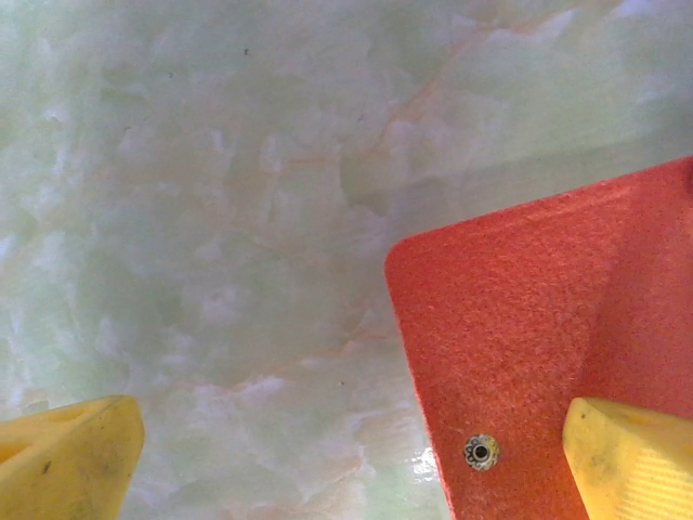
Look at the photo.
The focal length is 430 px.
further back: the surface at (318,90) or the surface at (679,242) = The surface at (318,90).
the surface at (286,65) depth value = 131 millimetres.
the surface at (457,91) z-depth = 118 millimetres.
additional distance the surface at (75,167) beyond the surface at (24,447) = 86 millimetres.
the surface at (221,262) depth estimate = 142 millimetres.
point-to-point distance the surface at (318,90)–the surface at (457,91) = 41 millimetres.
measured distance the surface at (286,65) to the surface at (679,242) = 113 millimetres.
